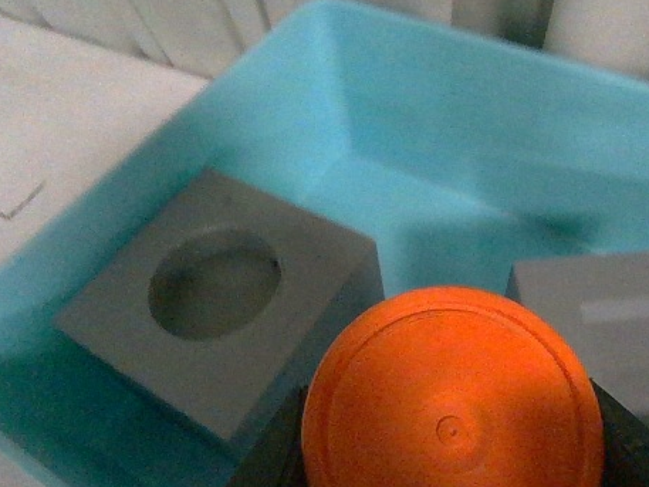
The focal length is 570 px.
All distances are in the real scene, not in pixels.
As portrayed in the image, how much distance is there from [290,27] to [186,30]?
5.92 inches

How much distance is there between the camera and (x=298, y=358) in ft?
0.66

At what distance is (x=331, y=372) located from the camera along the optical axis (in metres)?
0.09

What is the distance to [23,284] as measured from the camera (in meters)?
0.22

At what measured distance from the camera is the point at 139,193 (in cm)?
25.3

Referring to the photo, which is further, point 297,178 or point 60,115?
point 60,115

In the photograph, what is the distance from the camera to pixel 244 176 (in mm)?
301

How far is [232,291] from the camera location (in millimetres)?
226

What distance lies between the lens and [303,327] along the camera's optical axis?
0.660 feet

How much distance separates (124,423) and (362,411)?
0.22 m

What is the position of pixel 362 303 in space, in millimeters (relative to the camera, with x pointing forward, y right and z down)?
(230, 16, 24)

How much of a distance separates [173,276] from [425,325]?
6.52 inches

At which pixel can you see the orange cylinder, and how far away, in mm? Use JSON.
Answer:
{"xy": [450, 439], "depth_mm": 83}

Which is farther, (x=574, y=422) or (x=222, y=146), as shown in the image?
(x=222, y=146)

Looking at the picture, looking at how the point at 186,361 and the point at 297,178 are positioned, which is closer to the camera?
the point at 186,361

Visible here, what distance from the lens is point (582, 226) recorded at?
290mm

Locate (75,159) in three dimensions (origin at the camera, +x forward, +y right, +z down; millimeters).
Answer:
(405, -170, -57)

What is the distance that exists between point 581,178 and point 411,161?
102 millimetres
